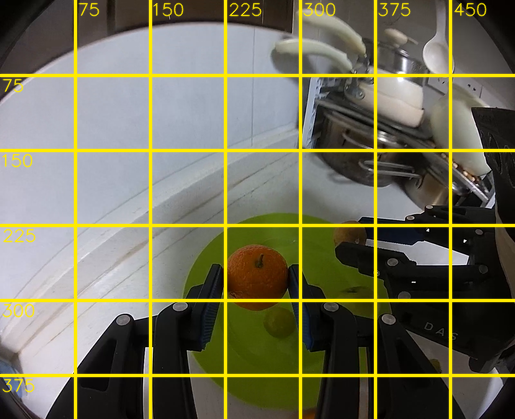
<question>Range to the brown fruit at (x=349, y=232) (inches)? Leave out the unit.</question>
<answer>5.4</answer>
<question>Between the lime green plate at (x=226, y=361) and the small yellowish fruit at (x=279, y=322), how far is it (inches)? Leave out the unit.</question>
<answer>2.3</answer>
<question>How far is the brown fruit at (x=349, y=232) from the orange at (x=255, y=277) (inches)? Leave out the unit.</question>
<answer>3.2</answer>
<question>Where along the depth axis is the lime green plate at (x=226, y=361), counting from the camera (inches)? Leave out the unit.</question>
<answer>5.4</answer>
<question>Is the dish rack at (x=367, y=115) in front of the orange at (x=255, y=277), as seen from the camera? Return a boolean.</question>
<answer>False</answer>
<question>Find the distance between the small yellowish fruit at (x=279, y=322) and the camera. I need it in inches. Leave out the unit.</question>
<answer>6.0</answer>
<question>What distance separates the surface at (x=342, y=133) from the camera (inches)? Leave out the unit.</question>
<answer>10.8</answer>
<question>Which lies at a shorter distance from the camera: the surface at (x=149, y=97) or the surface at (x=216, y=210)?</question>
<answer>surface at (x=149, y=97)</answer>
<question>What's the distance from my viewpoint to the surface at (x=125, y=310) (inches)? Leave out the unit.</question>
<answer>6.7</answer>
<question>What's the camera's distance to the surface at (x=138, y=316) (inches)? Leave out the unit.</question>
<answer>6.7</answer>
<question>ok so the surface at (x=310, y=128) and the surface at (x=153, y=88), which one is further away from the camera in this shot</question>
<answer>surface at (x=310, y=128)</answer>
